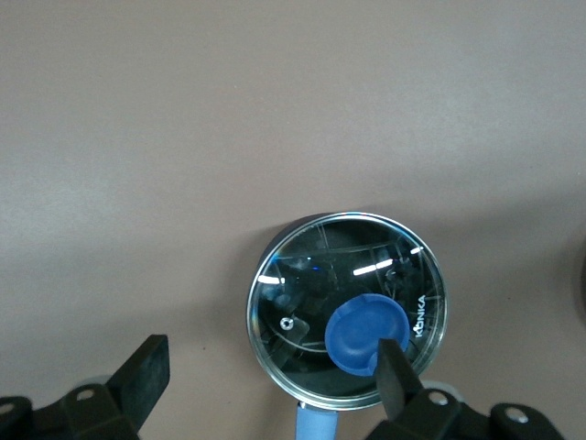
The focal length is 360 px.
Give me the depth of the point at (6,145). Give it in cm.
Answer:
approx. 34.0cm
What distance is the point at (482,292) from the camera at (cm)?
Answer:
approx. 40.4cm
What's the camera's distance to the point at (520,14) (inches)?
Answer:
approx. 14.9in
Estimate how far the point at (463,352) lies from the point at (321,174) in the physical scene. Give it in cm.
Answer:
approx. 26.4cm
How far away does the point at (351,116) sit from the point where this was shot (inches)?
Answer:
approx. 14.6in
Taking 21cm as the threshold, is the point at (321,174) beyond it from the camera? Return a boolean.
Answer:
true
